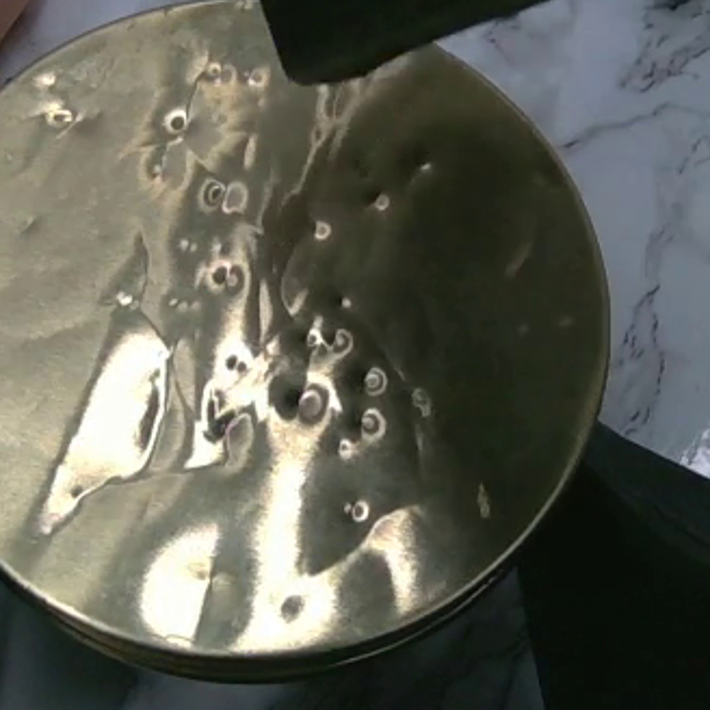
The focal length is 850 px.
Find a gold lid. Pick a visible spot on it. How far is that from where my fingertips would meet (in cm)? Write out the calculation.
Where the fingertips would meet: pixel (276, 395), depth ≈ 14.9 cm
Gold lid: pixel (247, 340), depth ≈ 9.4 cm
Ahead = object depth - fingertip depth = 9.4 - 14.9 = -5.5 cm
Right of the fingertips ≈ -0.1 cm
Down from the fingertips ≈ -1.3 cm
Total distance = sqrt(ahead^2 + right^2 + down^2) = sqrt((-5.5)^2 + (-0.1)^2 + (-1.3)^2) = 5.7 cm
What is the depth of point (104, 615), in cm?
8.2
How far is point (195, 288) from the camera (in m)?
0.096
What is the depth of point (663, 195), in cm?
18.3
